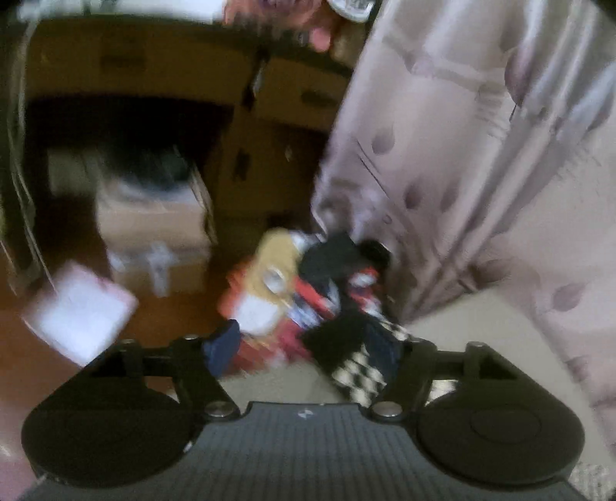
Operator: Give the depth of pixel x=246, y=207 relative to the camera. [centimetres] Leave out the unit.
Robot: 73.6
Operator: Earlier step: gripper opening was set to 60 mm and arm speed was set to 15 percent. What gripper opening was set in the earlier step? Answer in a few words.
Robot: 60 mm
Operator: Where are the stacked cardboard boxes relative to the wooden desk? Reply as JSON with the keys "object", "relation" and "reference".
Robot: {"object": "cardboard boxes", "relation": "under", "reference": "wooden desk"}
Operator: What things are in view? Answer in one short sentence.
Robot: There is a wooden desk, cardboard boxes, a flat white item on the floor, a patterned curtain, a pile of colourful items, some black-and-white checked fabric and a black gripper.
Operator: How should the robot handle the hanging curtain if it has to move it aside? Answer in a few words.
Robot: Pinch the fabric and pull gently
